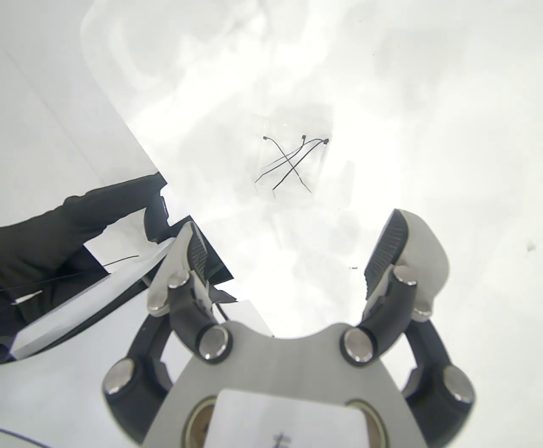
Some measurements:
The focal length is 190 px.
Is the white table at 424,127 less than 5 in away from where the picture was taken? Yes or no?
no
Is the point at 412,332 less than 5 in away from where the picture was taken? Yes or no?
yes
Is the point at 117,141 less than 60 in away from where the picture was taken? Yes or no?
yes
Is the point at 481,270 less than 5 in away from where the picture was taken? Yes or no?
no
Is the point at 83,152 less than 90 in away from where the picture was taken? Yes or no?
yes
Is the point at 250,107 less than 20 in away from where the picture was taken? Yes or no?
yes
